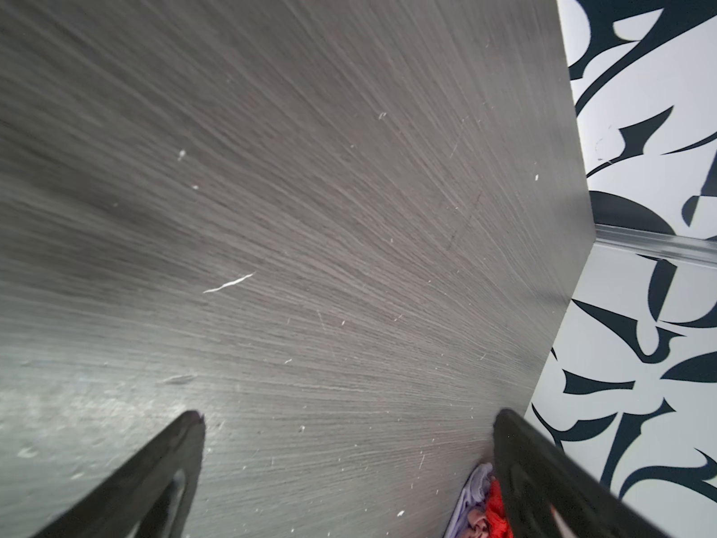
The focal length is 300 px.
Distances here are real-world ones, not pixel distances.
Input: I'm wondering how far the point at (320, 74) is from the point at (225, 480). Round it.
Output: 8 inches
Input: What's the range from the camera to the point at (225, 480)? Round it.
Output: 7 inches
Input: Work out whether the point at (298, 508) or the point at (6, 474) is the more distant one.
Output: the point at (298, 508)
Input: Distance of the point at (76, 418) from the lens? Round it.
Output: 4 inches
